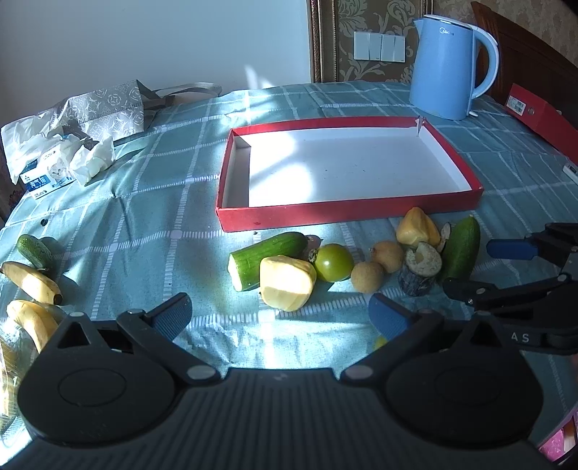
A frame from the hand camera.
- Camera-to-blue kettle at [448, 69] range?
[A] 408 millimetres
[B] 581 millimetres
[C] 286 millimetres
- A
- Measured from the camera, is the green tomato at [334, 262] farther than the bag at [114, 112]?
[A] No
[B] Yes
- A
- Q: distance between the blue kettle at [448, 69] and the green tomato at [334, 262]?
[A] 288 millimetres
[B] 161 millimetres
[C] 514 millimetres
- C
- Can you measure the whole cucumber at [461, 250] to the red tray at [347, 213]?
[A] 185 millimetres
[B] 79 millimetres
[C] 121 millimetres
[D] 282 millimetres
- C
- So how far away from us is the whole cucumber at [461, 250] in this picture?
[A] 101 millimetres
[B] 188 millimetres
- B
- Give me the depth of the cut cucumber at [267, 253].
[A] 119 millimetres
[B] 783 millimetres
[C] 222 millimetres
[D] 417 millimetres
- C
